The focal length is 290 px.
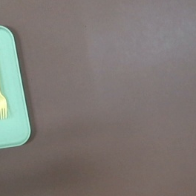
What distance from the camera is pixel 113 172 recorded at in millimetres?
638

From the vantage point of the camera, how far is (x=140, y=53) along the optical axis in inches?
24.17

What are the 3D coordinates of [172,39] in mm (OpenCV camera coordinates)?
(157, -123, 608)

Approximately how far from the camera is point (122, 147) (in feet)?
2.074

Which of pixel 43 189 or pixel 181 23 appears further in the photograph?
pixel 43 189

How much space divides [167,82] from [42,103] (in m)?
0.274

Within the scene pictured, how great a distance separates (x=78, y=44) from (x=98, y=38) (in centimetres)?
4.5

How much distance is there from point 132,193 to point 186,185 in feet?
0.396

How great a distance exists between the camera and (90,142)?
63.5 centimetres

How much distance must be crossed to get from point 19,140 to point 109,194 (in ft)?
0.772

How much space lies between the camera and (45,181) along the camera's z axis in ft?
2.125

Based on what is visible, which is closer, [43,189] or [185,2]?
[185,2]

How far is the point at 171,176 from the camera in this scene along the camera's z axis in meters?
0.632

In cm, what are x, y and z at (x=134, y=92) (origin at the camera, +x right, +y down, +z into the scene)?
(7.9, -1.2, 62.1)

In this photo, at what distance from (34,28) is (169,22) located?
0.943 ft

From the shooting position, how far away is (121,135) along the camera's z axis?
0.630 metres

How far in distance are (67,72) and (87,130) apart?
13.6cm

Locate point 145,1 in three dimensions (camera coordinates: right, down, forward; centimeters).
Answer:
(10.0, -20.1, 60.4)

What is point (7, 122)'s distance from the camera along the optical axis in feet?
2.090

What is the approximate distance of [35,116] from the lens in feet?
2.089
